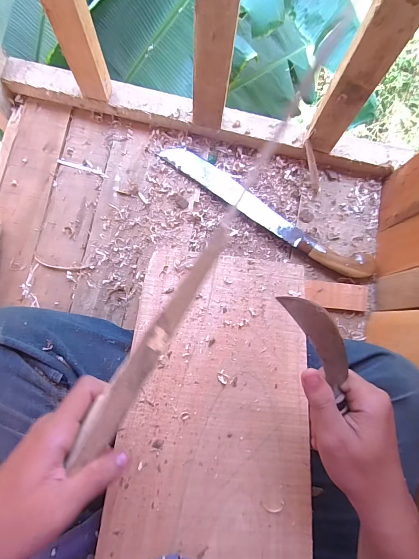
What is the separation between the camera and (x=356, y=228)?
1.939 ft

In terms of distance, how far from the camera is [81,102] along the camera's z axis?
0.564m

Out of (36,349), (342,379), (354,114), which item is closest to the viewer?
(342,379)

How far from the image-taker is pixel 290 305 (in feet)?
0.694

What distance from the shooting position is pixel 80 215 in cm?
56.9

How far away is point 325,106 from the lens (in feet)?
1.554

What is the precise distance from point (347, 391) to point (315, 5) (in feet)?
4.426

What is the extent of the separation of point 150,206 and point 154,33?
2.836 ft

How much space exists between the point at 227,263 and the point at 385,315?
290 mm

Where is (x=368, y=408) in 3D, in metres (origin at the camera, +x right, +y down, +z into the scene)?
(0.121, 0.098, 0.241)

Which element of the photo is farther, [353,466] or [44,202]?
[44,202]

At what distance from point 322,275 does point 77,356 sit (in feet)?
1.403

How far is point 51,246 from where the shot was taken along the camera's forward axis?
0.558 m

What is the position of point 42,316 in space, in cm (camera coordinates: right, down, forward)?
(-17.9, 4.0, 34.1)

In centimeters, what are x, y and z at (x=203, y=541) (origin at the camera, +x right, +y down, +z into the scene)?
(-0.6, 24.6, 29.8)

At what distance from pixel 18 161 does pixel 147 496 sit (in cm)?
57.1

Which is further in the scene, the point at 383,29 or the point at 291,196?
the point at 291,196

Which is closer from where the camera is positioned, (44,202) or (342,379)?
(342,379)

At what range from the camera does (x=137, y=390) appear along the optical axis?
8.58 inches

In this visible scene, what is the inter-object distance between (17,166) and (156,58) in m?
0.817

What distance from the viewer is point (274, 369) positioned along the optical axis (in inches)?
14.27

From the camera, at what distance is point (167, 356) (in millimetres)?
352

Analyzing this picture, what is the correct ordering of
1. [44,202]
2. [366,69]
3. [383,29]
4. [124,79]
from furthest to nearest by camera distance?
[124,79]
[44,202]
[366,69]
[383,29]
